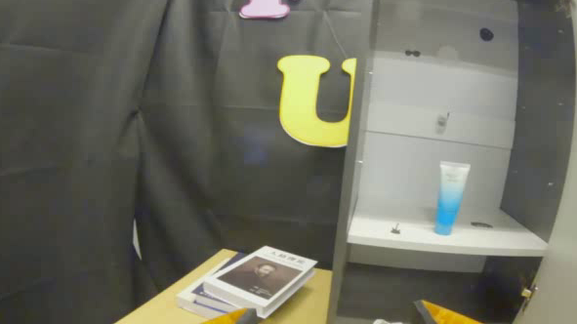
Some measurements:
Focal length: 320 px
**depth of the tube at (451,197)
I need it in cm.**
46.5 centimeters

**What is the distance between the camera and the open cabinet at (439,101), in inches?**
26.8 inches

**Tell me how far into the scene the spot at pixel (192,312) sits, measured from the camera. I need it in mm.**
689 millimeters

